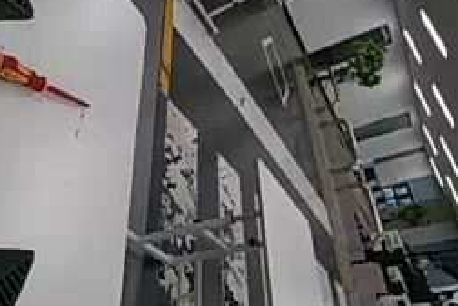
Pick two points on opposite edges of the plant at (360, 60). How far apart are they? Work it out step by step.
Actual span ≈ 84.7 cm
Edge pixels: (356, 81), (365, 40)
Span in pixels = √((365 - 356)² + (81 - 40)²) = 42 px
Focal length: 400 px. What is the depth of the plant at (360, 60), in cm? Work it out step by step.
Distance = focal length · actual span / span in pixels = 400 · 84.7 / 42 = 806.7 cm
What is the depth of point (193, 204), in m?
2.490
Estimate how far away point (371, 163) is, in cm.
942.4
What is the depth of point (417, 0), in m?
7.229
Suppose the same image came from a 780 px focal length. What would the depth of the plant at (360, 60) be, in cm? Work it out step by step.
Distance = focal length · actual span / span in pixels = 780 · 84.7 / 42 = 1573.0 cm
